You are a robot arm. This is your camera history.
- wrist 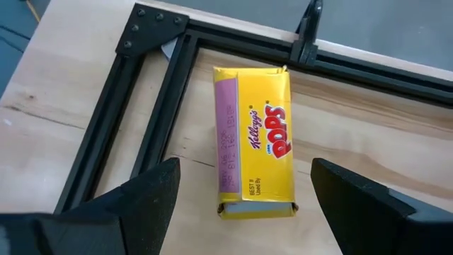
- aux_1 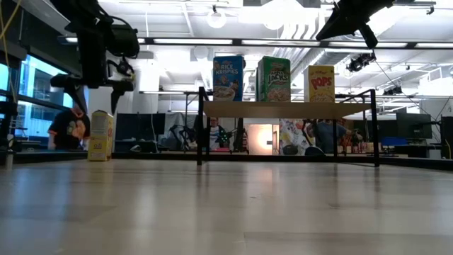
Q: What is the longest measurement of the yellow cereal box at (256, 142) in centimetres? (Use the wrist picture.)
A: 7.4 centimeters
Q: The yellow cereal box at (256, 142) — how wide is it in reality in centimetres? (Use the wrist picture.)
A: 3.6 centimeters
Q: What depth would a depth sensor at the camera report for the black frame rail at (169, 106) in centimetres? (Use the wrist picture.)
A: 23.2 centimeters
